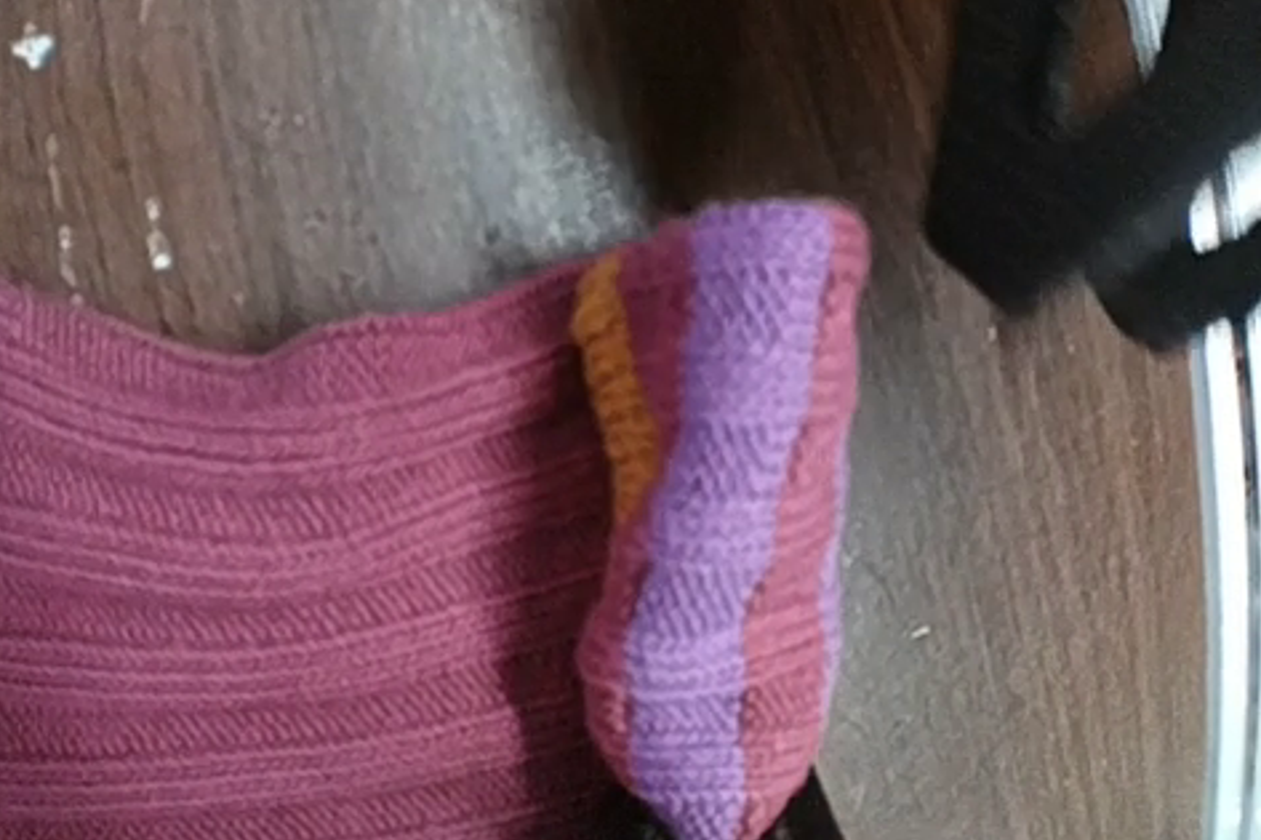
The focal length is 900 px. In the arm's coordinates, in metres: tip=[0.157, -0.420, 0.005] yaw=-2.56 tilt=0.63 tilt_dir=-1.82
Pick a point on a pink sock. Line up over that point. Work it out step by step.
Pink sock: at (307, 553)
Where the gripper would land: (686, 754)
Error right in the image ≈ -0.040 m
Error up in the image ≈ 0.031 m
Image right, in the arm's axes = (cos(yaw), sin(yaw)) = (cos(-2.56), sin(-2.56)) = (-0.836, -0.549)
Image up, in the arm's axes = (-sin(yaw), cos(yaw)) = (0.549, -0.836)
Move = error right × image right + error up × image up = -0.040 × (-0.836, -0.549) + 0.031 × (0.549, -0.836) = (0.050, -0.004) m
Target = tip + move = (0.157, -0.420) + (0.050, -0.004) = (0.207, -0.424) m
Distance to move = √(0.050² + (-0.004)²) = 0.050 m
Lined up before moving (within 0.02 m)? 0.050 ≥ 0.02, so no
